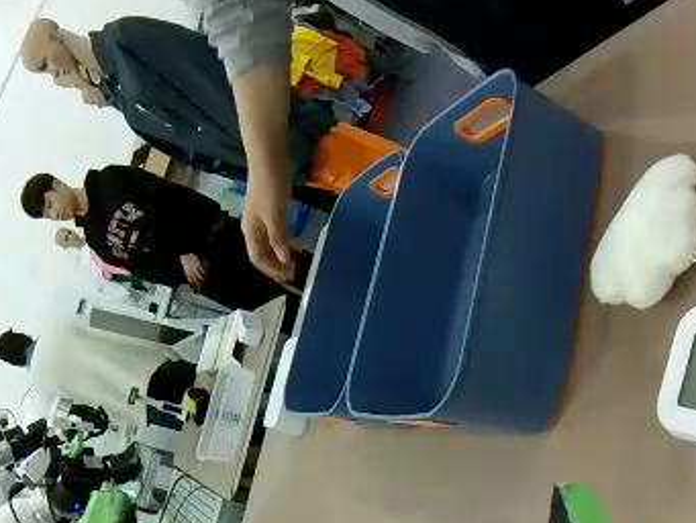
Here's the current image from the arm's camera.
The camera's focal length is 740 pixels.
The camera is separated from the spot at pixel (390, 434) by 0.766 m.
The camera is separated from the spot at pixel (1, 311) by 4.304 m.
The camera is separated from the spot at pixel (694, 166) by 0.432 m.
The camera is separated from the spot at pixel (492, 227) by 0.496 m.
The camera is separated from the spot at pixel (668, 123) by 0.497 m.
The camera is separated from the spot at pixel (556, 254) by 0.520 m.
